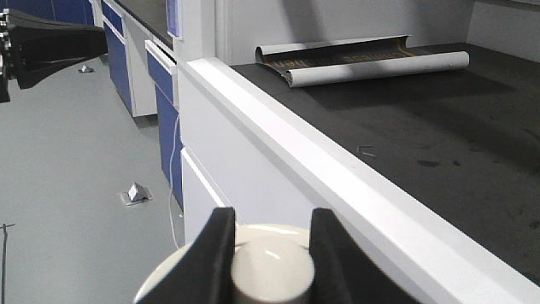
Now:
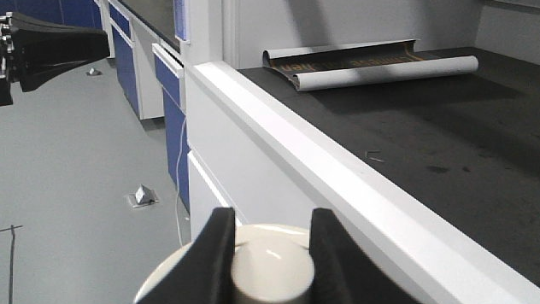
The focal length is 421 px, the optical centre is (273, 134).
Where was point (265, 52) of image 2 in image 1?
[258, 48]
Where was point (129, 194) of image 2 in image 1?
[122, 192]
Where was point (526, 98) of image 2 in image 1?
[517, 93]
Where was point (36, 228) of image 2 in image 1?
[29, 226]
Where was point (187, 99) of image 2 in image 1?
[180, 96]
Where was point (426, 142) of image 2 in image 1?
[418, 137]
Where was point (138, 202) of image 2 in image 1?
[132, 200]
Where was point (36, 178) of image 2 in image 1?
[28, 176]
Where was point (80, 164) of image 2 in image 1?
[73, 162]
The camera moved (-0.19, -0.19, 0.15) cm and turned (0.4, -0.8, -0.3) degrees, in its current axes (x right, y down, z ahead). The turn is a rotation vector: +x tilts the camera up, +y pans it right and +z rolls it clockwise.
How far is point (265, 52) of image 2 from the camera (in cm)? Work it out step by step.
In image 1: (258, 48)
Lens distortion: small
Without the rotation = (258, 48) rotated by (-0.4, 0.8, 0.3) degrees = (264, 51)
Parallax in x = 264 − 265 = -1 px, too small to triangulate
Estimated depth ≈ 88.9 cm
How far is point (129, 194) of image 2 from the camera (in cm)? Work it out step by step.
In image 1: (122, 192)
Lens distortion: small
Without the rotation = (122, 192) rotated by (-0.4, 0.8, 0.3) degrees = (128, 194)
Parallax in x = 128 − 129 = -1 px, too small to triangulate
Estimated depth ≈ 194.2 cm
